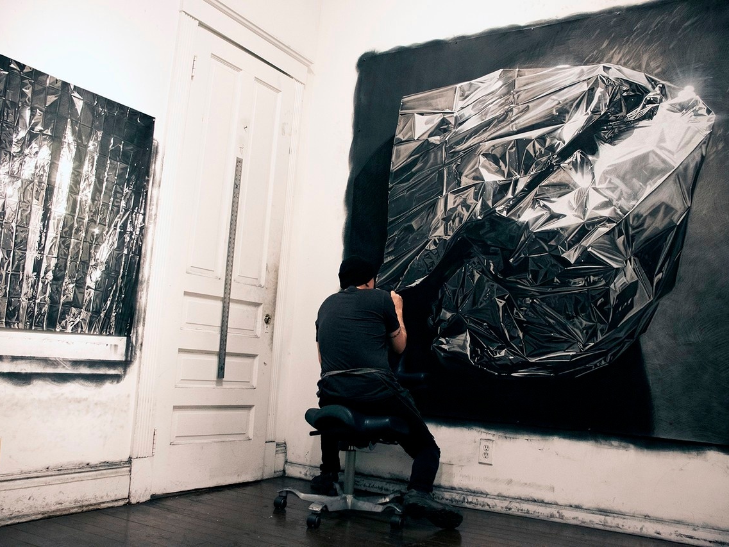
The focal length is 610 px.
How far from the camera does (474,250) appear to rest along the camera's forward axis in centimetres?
304

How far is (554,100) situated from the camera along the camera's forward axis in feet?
9.75

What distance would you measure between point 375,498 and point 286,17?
2676 millimetres

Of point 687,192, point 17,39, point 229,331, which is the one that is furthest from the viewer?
point 229,331

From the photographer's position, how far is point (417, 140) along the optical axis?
3306 mm

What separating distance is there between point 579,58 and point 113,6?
7.06ft

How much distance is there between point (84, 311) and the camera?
251 centimetres

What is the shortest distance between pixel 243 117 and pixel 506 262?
1587 millimetres

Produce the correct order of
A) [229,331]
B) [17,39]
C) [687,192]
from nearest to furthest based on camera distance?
1. [17,39]
2. [687,192]
3. [229,331]

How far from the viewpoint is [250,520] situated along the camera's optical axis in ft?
8.14

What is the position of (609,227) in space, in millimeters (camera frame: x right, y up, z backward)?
(1107, 209, -2762)

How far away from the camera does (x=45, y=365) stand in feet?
7.74

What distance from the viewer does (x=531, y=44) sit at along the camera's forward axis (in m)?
3.12

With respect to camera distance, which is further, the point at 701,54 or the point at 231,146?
the point at 231,146

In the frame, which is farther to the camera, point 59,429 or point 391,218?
point 391,218

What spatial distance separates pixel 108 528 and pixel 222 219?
5.06 feet

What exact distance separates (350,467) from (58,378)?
1277 millimetres

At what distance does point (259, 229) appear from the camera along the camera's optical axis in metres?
3.42

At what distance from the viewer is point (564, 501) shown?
8.98 feet

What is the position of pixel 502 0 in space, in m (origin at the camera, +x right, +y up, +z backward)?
(0.73, 1.45, -3.24)

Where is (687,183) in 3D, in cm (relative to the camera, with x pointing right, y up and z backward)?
(141, 39, -267)

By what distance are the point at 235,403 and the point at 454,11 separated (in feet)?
8.00
